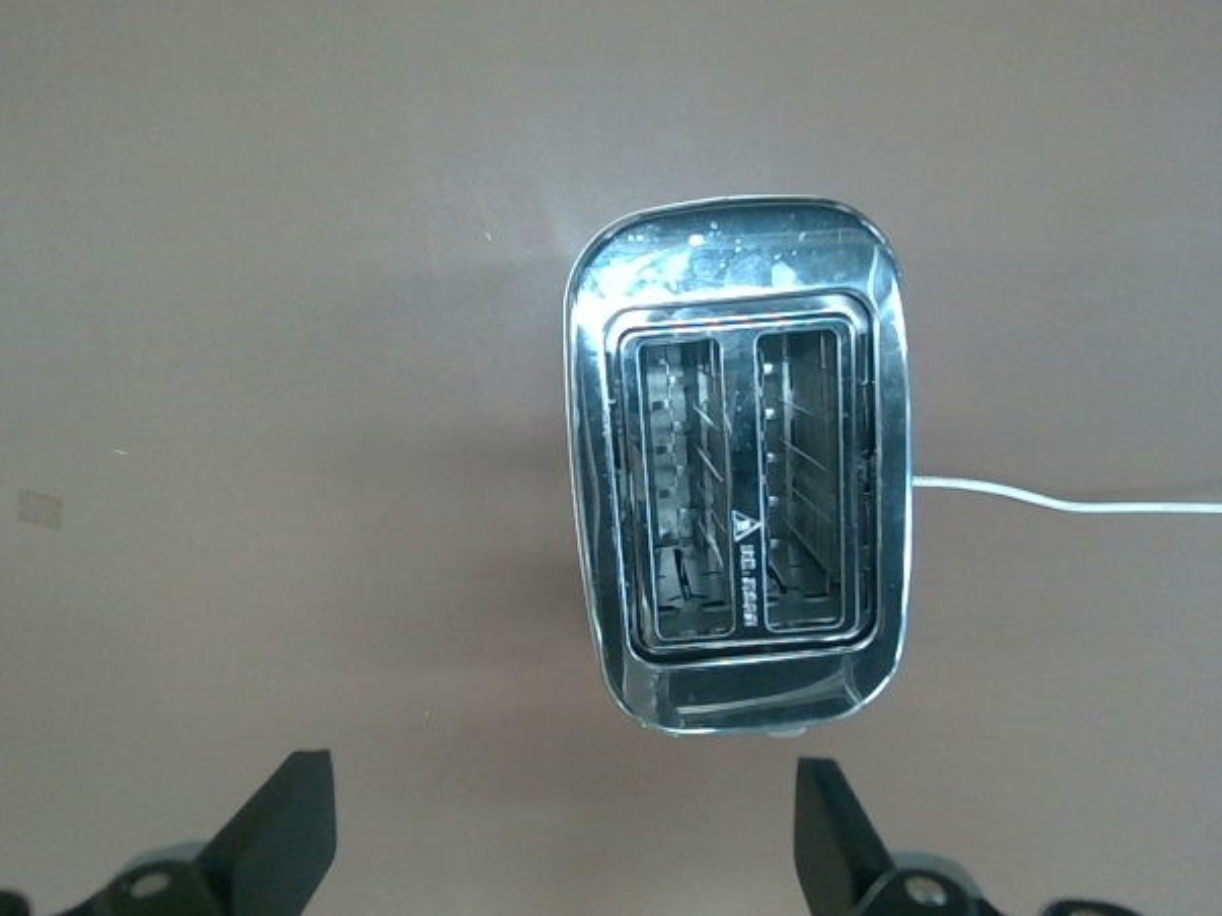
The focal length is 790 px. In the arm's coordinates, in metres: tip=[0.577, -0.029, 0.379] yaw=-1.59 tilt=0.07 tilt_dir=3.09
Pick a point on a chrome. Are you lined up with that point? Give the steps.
Chrome: at (736, 339)
Where the gripper would land: (596, 537)
Gap right in the picture ≈ 0.064 m
Gap up in the picture ≈ 0.090 m
Picture right, in the arm's axes = (cos(yaw), sin(yaw)) = (cos(-1.59), sin(-1.59)) = (-0.019, -1.000)
Picture up, in the arm's axes = (-sin(yaw), cos(yaw)) = (1.000, -0.019)
Move = gap right × picture right + gap up × picture up = 0.064 × (-0.019, -1.000) + 0.090 × (1.000, -0.019) = (0.089, -0.066) m
Goal = tip + move = (0.577, -0.029) + (0.089, -0.066) = (0.666, -0.095) m
Length of the move = √(0.089² + (-0.066)²) = 0.111 m
Lined up (within 0.02 m)? 0.111 ≥ 0.02, so no
